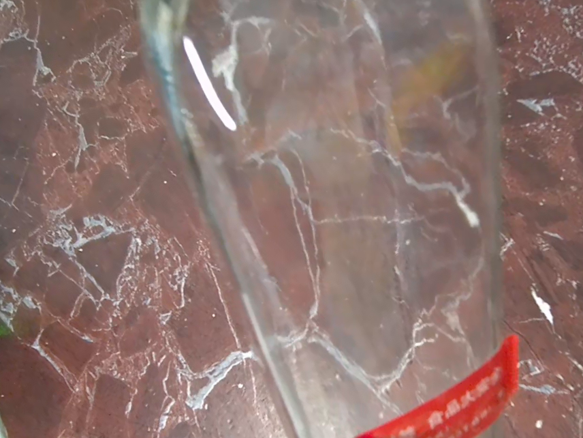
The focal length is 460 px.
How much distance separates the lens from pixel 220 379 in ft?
0.846

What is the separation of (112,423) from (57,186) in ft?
0.541

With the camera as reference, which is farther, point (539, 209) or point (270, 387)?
point (270, 387)

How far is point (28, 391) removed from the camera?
0.323 meters

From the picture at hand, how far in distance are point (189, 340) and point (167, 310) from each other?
0.96 inches

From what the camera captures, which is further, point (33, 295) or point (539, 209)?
point (33, 295)

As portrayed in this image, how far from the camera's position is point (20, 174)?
15.25 inches

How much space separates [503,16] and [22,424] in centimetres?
36.8

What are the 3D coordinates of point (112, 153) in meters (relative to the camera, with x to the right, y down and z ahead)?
(-0.117, -0.039, 0.347)

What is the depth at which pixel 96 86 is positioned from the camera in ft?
1.229

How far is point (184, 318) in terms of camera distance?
0.920 feet

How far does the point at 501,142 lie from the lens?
218 millimetres

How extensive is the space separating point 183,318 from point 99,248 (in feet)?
0.279

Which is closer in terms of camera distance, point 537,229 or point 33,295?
point 537,229

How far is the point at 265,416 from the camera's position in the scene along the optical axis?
9.40 inches

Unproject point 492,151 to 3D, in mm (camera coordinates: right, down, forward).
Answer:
(101, -31, 217)

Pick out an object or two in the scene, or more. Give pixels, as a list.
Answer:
- bottle (332, 141)
- red label (437, 424)

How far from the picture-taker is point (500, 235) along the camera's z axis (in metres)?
0.206
